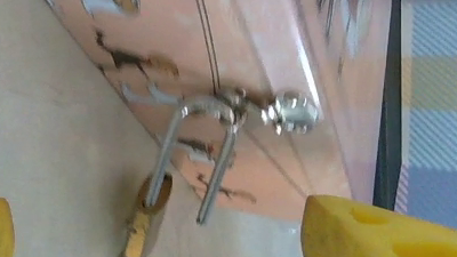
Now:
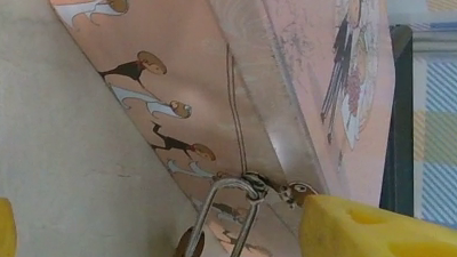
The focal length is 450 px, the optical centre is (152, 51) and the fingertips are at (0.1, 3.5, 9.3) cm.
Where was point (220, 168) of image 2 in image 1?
[185, 85]
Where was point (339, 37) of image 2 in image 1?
out of view
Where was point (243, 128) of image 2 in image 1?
[211, 17]
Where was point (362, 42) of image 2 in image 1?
out of view
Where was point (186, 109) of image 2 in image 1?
out of view
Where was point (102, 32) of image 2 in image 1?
out of view
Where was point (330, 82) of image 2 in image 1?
out of view
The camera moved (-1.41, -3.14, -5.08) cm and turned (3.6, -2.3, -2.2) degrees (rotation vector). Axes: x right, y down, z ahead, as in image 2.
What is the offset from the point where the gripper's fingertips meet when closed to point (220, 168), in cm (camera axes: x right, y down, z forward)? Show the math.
Match in image 1: (185, 85)
Lens distortion: small
Without the rotation = (185, 85) rotated by (-3.6, 2.3, 2.2) degrees = (202, 115)
Disparity in y = 115 - 168 = -53 px
Pixels from centre = 115 - 51 = 64 px
Depth = (focal length * move down - pixels from centre * move ahead) / disparity = (450 * (-3.14) - 64 * (-5.08)) / (-53) = (-1413 - (-325.12)) / (-53) = -1087.88 / (-53) = 20.5 cm
Right of the camera = (x - centre x) * depth / focal length = (220 - 152) * 20.5 / 450 = 3.1 cm
Down from the camera = (y - centre y) * depth / focal length = (168 - 51) * 20.5 / 450 = 5.3 cm
From the fingertips = (right, down, depth) - fingertips = (3.1, 5.3, 20.5) - (0.1, 3.5, 9.3) = (3.0, 1.8, 11.2) cm
If I closed now, would that point be between the fingertips? no
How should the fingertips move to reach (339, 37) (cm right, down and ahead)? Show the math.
Match in image 1: out of view, so can't triangulate
Estimated depth ~ 20.8 cm
Right of the camera = (x - centre x) * depth / focal length = (339 - 152) * 20.8 / 450 = 8.6 cm
Down from the camera = (y - centre y) * depth / focal length = (37 - 51) * 20.8 / 450 = -0.6 cm
From the fingertips = (right, down, depth) - fingertips = (8.6, -0.6, 20.8) - (0.1, 3.5, 9.3) = (8.5, -4.1, 11.5) cm
If I closed now, would that point be between the fingertips? no
